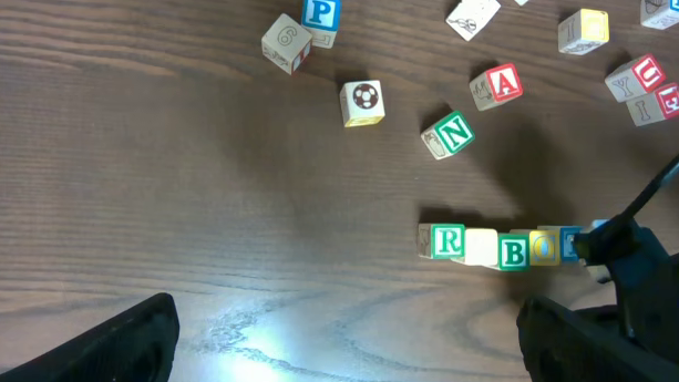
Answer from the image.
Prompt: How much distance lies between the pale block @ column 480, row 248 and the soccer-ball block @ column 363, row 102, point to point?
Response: The distance is about 155 millimeters.

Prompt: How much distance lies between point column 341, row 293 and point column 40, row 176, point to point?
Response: The distance is about 259 millimeters.

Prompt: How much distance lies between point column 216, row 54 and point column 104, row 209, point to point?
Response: The distance is about 157 millimeters.

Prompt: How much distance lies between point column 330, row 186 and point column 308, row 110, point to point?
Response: The distance is about 70 millimeters.

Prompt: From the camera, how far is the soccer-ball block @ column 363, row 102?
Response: It's about 293 millimeters away.

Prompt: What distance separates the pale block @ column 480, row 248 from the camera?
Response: The camera is 299 millimeters from the pale block @ column 480, row 248.

